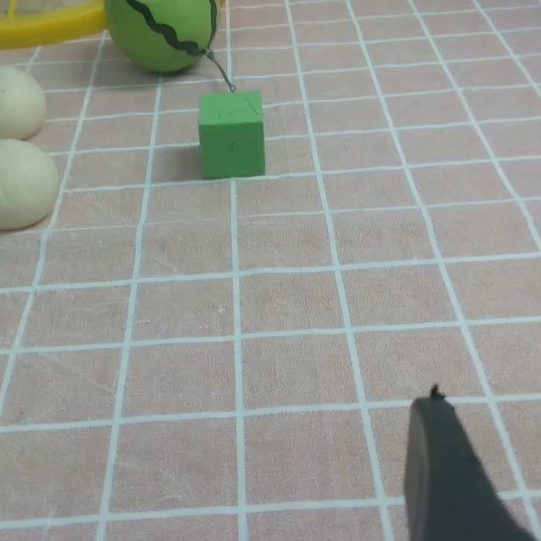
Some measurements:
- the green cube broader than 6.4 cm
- No
